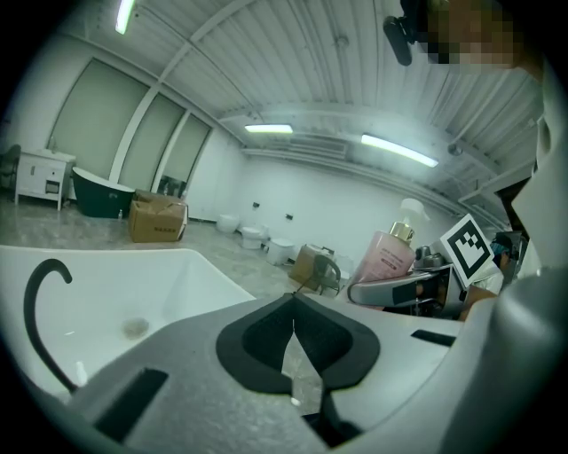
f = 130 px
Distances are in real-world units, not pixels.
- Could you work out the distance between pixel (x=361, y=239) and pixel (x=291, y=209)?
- 1.88 m
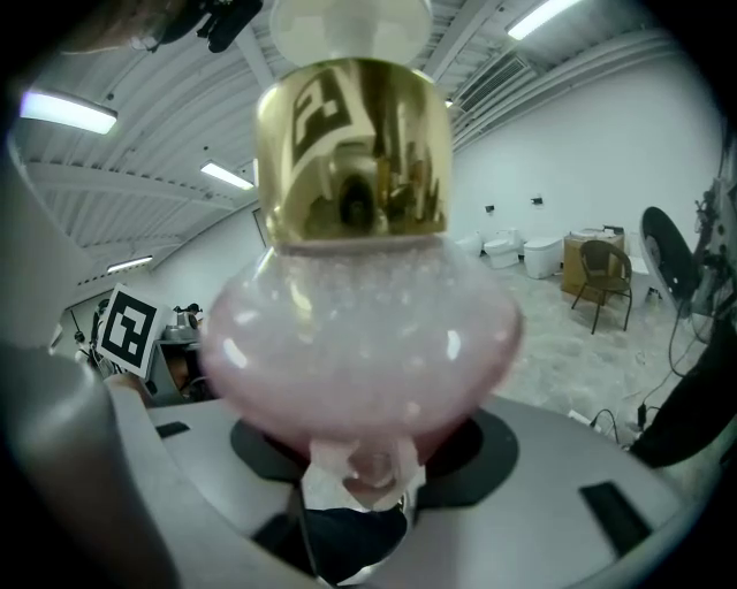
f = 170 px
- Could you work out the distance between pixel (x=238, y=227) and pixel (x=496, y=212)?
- 5.80 m
